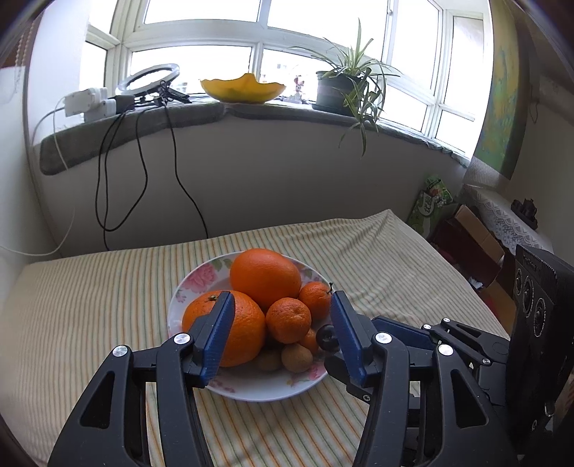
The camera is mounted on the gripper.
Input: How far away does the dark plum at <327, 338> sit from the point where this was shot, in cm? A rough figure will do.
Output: around 17 centimeters
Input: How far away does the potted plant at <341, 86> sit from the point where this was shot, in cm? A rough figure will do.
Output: around 40 centimeters
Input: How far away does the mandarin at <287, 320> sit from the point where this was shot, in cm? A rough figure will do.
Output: around 17 centimeters
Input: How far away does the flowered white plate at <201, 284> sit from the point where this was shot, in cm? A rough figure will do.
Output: around 23 centimeters
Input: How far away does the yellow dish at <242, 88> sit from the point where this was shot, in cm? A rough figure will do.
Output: around 33 centimeters
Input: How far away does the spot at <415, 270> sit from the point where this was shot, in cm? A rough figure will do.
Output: around 33 centimeters
